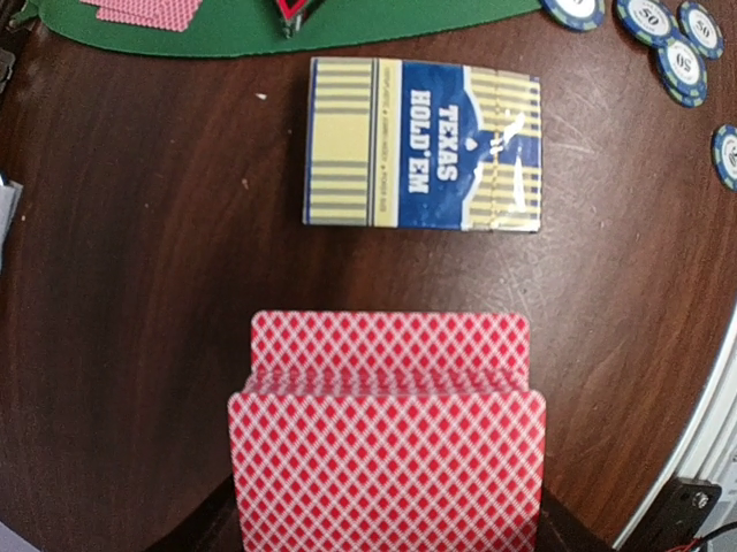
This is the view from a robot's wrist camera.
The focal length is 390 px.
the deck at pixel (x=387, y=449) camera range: 0.07 m
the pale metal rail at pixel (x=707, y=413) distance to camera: 0.18 m
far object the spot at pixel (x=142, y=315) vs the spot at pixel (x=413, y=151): The spot at pixel (x=142, y=315)
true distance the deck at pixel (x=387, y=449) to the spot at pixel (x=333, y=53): 0.15 m
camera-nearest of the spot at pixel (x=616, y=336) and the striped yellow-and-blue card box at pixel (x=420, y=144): The striped yellow-and-blue card box at pixel (x=420, y=144)
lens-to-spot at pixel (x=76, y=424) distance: 0.17 m
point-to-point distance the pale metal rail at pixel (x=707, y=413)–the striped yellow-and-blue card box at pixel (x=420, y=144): 0.24 m
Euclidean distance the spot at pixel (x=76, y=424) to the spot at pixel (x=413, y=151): 0.23 m
